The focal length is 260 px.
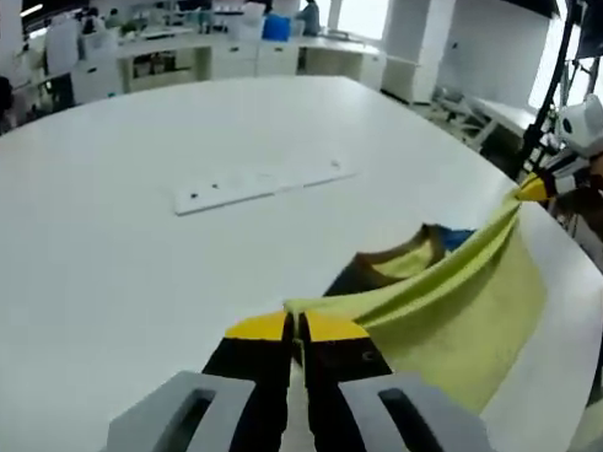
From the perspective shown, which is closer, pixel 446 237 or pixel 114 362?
pixel 114 362

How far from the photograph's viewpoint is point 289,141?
1.492ft

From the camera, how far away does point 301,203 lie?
34.0 centimetres

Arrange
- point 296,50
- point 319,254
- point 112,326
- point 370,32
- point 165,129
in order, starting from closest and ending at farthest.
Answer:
point 112,326, point 319,254, point 165,129, point 296,50, point 370,32

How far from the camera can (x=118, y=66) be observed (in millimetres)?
1357

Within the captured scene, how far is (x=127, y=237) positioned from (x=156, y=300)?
0.315 ft

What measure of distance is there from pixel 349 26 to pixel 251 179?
18.789ft

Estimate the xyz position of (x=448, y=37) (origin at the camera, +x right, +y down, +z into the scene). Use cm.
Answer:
(267.4, -324.3, 313.7)

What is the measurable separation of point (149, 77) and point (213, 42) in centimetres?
261.6

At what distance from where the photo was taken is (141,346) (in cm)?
17.7

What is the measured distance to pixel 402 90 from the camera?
3359 millimetres

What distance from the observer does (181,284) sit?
23.1 centimetres

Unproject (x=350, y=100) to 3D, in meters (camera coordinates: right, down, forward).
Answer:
(0.150, -0.373, 0.704)

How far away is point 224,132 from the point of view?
457 mm

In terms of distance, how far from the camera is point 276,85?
2.383ft

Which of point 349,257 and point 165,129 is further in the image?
point 165,129

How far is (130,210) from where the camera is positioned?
0.284 metres

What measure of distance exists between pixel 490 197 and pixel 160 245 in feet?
1.906

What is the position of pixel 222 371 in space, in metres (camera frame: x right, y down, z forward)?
(-0.024, 0.045, 0.069)

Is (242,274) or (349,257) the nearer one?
(242,274)

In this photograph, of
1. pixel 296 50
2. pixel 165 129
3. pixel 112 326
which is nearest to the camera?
pixel 112 326

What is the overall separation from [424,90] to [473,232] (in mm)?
4008

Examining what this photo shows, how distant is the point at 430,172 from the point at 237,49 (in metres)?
1.978
